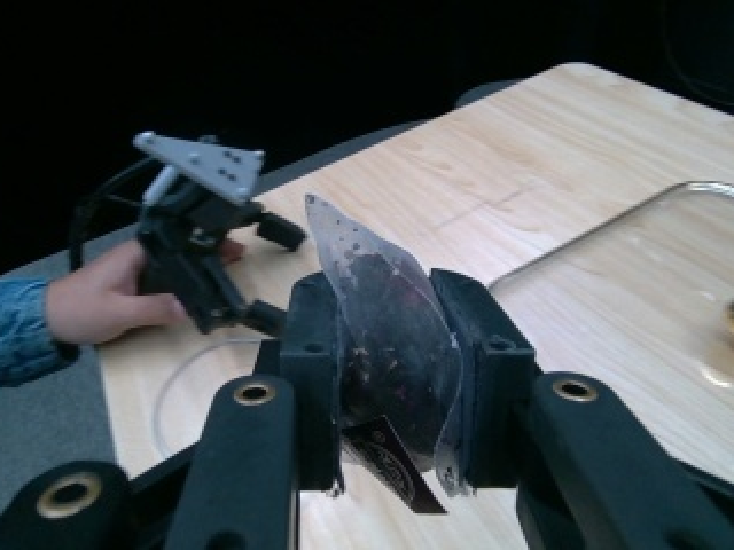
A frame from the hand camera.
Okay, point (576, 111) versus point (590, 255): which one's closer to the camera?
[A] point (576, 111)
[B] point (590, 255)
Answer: B
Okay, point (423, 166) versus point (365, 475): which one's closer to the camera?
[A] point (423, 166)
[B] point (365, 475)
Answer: B
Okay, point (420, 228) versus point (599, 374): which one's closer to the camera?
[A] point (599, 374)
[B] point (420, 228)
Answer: A
